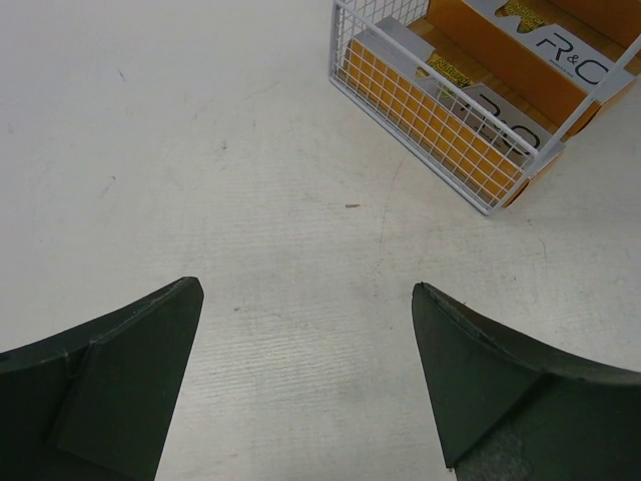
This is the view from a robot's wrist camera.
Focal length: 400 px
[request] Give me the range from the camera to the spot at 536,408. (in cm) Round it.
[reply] I'd estimate 7 cm.
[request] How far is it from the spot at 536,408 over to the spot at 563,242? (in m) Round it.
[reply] My estimate is 0.30 m.
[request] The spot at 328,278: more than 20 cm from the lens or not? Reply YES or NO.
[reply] YES
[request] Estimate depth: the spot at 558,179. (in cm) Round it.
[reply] Roughly 34 cm from the viewpoint.
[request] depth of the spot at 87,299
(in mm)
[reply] Approximately 288 mm.
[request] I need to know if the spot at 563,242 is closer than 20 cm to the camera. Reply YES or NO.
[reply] NO
